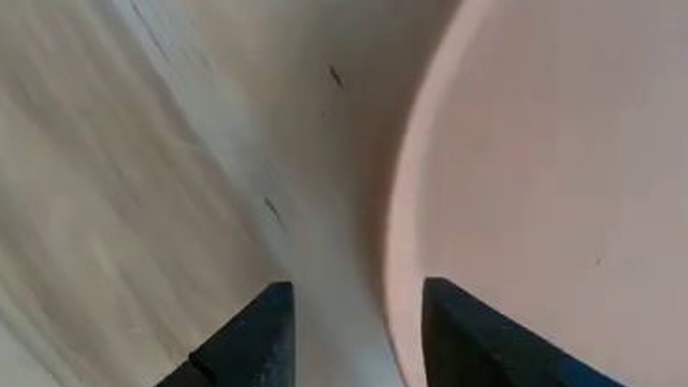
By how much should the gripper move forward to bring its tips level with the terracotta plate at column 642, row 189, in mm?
45 mm
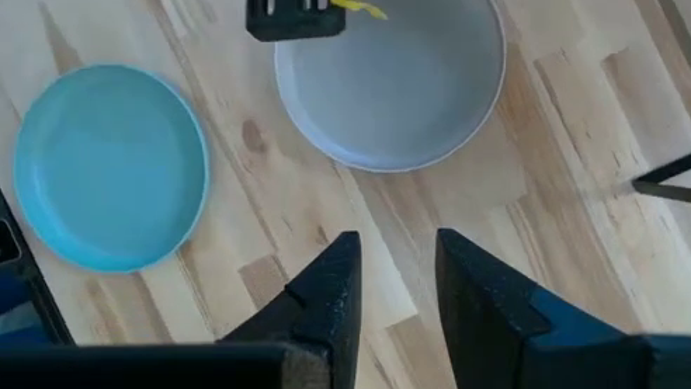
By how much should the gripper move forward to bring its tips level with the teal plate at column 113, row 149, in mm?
303 mm
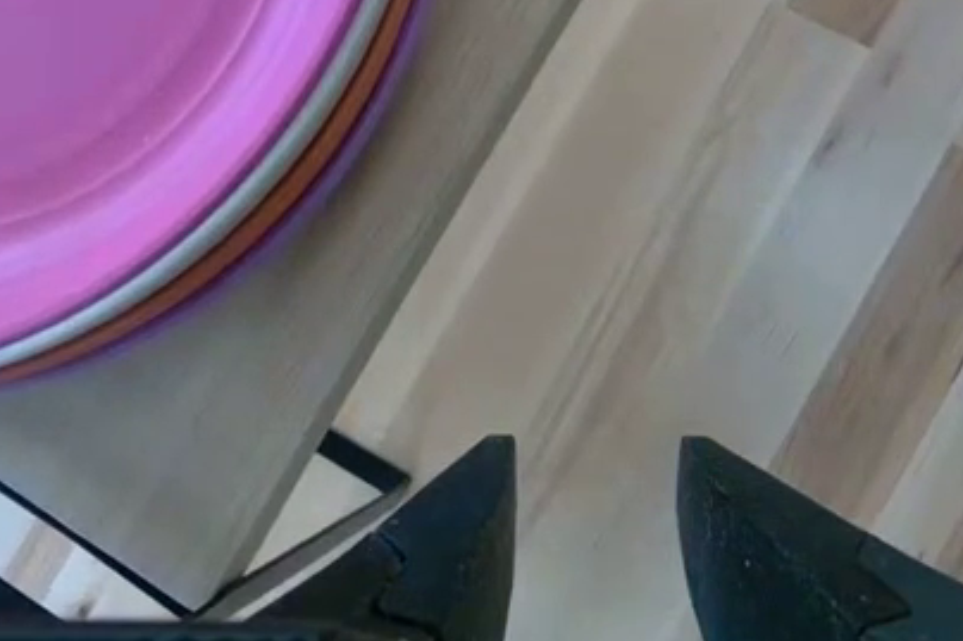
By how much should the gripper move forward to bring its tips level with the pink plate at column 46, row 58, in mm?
52 mm
